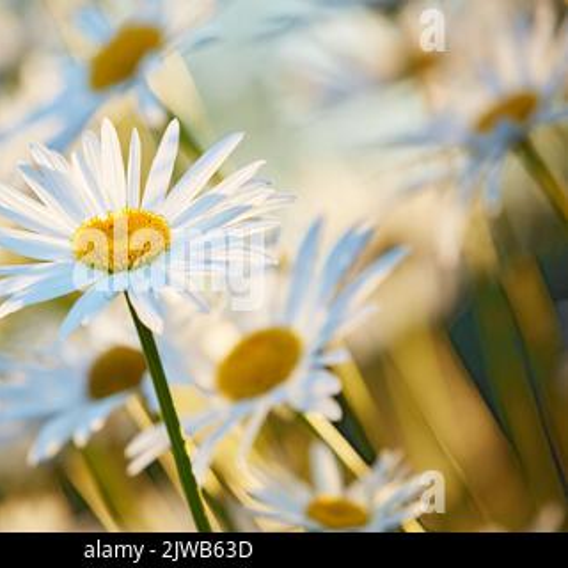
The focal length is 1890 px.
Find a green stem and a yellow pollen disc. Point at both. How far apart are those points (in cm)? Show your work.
Green stem: at (171, 423), depth ≈ 30.2 cm
Yellow pollen disc: at (121, 240), depth ≈ 32.9 cm
Offset in the image plane ≈ 3.1 cm
Depth offset = 32.9 - 30.2 = 2.7 cm
Distance = sqrt(offset in the image plane^2 + depth offset^2) = sqrt(3.1^2 + 2.7^2) = 4.1 cm
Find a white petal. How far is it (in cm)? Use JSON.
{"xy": [11, 240], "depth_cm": 32.4}
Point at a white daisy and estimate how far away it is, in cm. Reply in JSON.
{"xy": [121, 228], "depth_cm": 33.2}
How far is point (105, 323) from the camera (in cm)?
44.5
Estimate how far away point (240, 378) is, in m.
0.400
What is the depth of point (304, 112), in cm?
48.3
